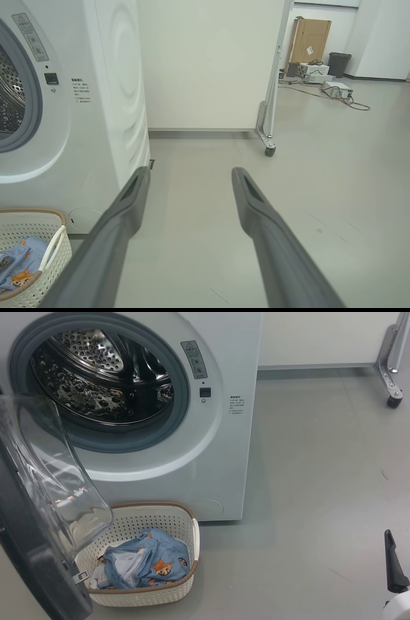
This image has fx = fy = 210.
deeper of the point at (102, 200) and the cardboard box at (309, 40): The cardboard box at (309, 40).
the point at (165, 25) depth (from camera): 84.0 cm.
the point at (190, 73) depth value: 95.1 cm.
